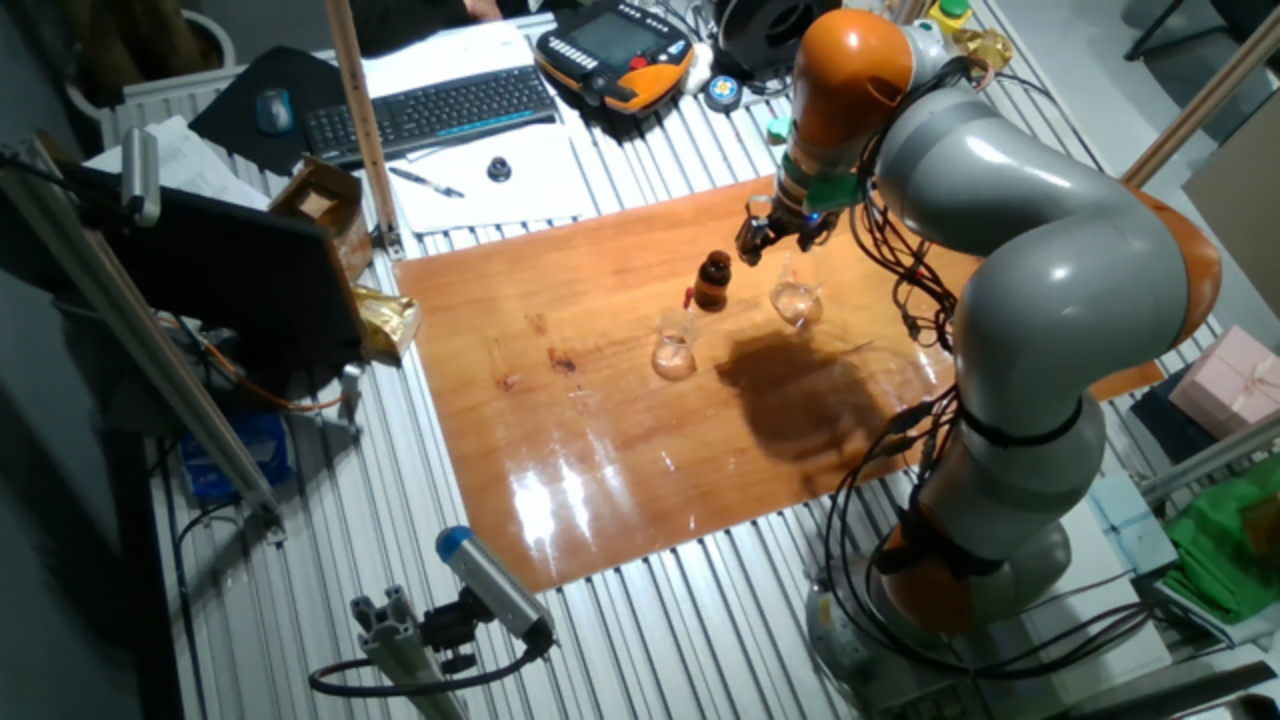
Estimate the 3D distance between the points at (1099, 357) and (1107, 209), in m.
0.131
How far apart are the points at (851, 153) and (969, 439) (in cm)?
37.8
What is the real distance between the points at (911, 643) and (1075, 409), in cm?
35.4
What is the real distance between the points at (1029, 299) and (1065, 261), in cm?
4.2
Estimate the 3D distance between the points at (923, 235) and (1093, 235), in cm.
18.0
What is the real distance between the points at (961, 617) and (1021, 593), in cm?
7.1
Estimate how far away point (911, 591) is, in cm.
95.2
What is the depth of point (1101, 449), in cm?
82.6
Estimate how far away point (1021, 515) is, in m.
0.861
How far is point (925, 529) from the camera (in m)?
0.935
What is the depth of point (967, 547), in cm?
90.1
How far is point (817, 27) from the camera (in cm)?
97.5
